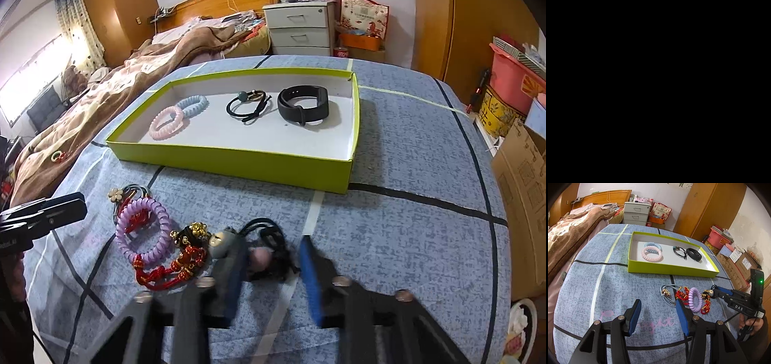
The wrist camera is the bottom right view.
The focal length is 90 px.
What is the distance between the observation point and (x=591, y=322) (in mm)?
91

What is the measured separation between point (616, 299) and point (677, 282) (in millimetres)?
135

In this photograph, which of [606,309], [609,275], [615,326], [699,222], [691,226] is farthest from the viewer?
[691,226]

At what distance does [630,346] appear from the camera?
0.299 ft

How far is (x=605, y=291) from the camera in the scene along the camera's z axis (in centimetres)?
13.2

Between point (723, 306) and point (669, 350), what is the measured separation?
0.664ft

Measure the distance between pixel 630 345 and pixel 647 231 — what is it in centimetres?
38.3

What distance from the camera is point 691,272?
0.206 meters

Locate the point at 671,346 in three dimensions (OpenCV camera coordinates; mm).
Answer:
(21, 106, 103)

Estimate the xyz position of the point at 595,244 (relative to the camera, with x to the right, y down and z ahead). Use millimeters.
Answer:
(-193, -107, 196)

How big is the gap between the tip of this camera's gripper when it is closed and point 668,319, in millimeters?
40

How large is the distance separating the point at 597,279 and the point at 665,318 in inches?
5.79

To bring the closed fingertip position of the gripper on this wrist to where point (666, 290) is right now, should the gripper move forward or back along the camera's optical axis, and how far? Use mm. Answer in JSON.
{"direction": "forward", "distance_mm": 28}

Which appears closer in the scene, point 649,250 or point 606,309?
point 606,309

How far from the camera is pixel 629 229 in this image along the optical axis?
0.304m

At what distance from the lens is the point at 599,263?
163 mm

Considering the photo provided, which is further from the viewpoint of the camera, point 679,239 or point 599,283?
point 679,239

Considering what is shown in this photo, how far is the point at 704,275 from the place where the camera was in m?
0.229

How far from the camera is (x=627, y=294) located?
14.5cm

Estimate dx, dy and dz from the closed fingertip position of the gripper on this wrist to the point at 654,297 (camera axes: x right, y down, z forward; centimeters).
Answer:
(-0.7, -0.1, 2.7)

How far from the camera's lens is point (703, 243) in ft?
3.372

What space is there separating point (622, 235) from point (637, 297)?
0.236 m

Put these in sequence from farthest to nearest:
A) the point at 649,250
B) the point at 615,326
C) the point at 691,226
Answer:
the point at 691,226
the point at 649,250
the point at 615,326

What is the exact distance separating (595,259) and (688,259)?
27.9cm

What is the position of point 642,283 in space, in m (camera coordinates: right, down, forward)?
(-0.030, 0.009, 0.166)

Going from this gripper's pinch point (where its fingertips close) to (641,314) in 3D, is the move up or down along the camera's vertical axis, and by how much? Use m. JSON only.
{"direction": "down", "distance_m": 0.023}

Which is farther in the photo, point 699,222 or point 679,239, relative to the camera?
point 699,222
